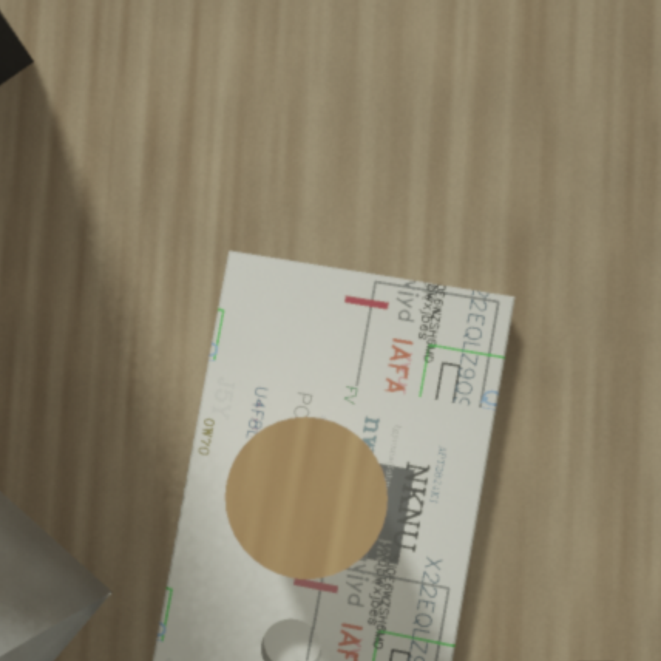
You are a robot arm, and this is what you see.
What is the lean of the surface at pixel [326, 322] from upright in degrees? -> 90 deg
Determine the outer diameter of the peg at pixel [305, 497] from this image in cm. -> 2.6 centimeters
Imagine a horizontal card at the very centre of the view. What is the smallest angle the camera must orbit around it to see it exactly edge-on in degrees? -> 81 deg
